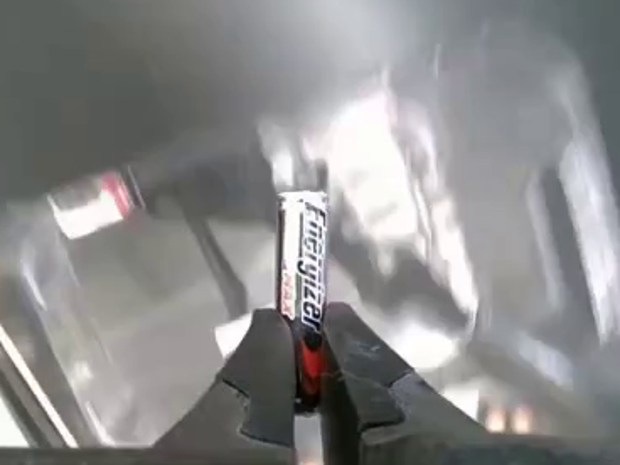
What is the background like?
It is a blurry, shiny grey area with bright reflections.
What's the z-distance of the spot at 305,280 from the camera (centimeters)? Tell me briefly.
Roughly 10.3 cm.
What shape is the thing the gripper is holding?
A cylinder
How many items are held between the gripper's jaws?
The gripper is holding one item.
